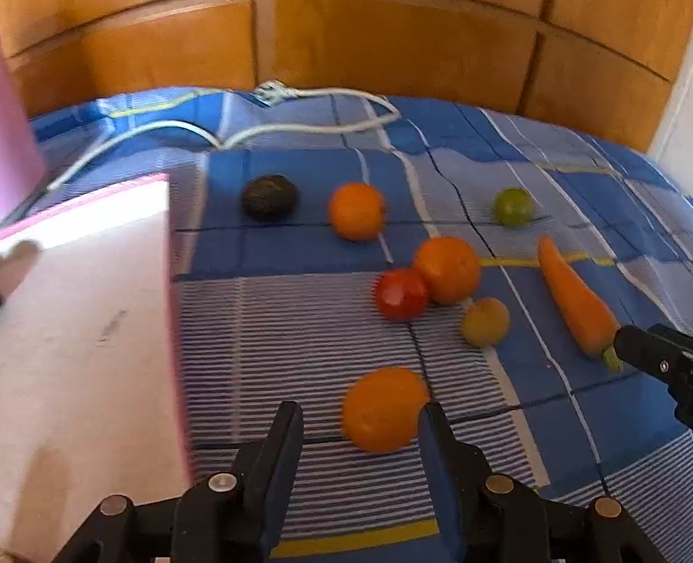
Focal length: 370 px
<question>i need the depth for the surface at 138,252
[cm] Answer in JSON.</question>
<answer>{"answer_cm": 22.2}</answer>
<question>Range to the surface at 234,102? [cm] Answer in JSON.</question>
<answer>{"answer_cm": 38.6}</answer>
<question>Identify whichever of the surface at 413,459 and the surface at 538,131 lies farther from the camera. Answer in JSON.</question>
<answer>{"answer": "surface at 538,131"}</answer>
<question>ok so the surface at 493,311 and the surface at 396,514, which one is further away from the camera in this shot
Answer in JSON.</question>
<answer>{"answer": "surface at 493,311"}</answer>
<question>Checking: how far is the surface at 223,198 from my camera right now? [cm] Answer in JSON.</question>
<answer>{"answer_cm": 27.3}</answer>
